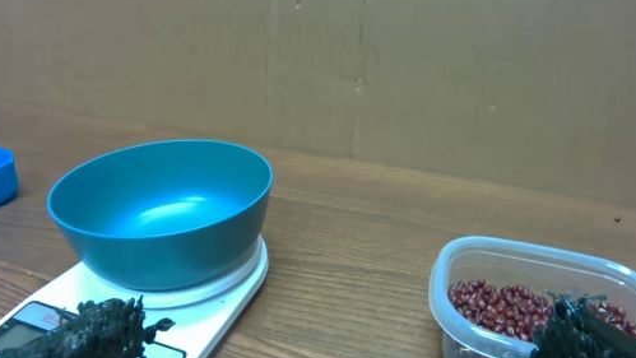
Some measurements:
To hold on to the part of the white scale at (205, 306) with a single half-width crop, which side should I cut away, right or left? right
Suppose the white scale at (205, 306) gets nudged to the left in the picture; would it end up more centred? no
